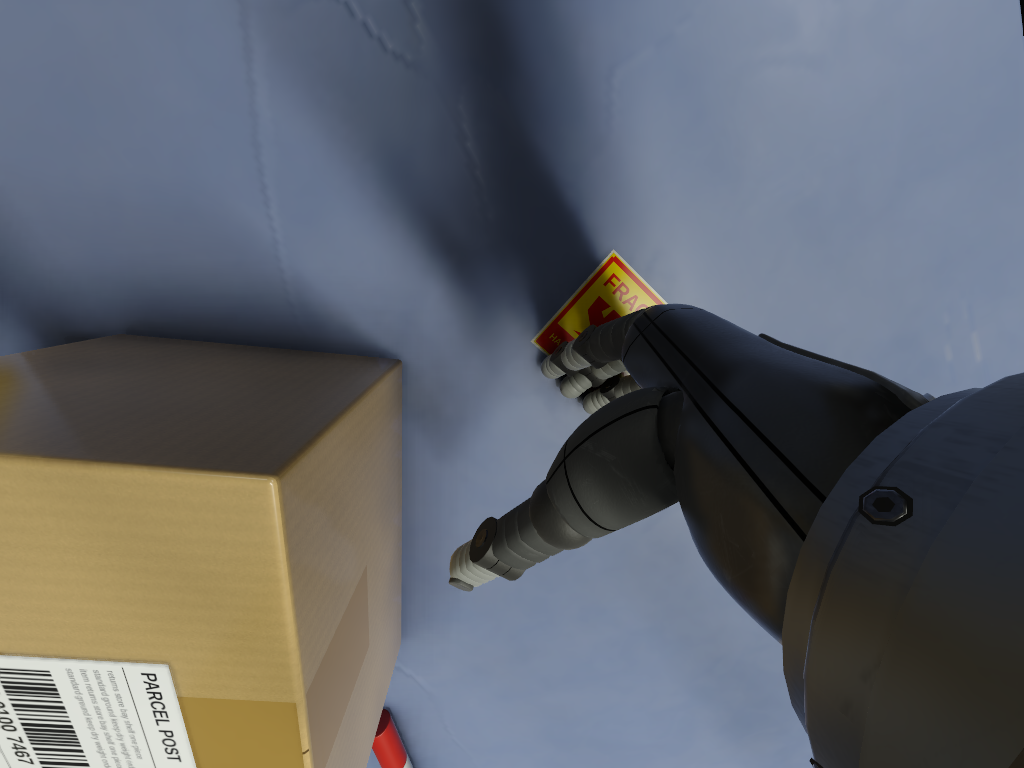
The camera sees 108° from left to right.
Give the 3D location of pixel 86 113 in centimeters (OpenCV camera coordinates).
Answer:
(-17.8, -11.3, 15.4)

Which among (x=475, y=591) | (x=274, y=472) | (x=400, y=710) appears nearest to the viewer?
(x=274, y=472)

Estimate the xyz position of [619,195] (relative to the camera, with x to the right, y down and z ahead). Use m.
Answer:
(0.048, -0.085, 0.166)

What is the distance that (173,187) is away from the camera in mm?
163

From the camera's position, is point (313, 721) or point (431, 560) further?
point (431, 560)

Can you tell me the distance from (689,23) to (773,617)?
0.667 ft

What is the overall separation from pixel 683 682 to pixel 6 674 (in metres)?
0.340

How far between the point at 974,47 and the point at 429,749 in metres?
0.512

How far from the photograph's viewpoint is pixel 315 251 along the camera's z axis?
6.78 inches

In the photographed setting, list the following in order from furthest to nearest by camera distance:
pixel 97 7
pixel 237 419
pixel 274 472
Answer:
1. pixel 97 7
2. pixel 237 419
3. pixel 274 472

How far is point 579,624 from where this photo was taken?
24.8 centimetres

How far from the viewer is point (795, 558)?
0.149 feet

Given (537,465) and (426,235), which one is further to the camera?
(537,465)

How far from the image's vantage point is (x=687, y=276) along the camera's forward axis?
0.582ft

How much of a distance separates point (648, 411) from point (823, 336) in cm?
17.6

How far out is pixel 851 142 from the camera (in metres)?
0.160

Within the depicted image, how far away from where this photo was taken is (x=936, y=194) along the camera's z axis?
0.167 meters

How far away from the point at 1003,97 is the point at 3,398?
38.1 centimetres

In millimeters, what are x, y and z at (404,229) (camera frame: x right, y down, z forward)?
(-49, -71, 170)

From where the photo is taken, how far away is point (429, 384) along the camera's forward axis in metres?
0.193

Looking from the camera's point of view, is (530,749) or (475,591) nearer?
(475,591)

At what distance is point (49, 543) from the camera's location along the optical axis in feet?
0.294

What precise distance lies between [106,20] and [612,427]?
9.65 inches
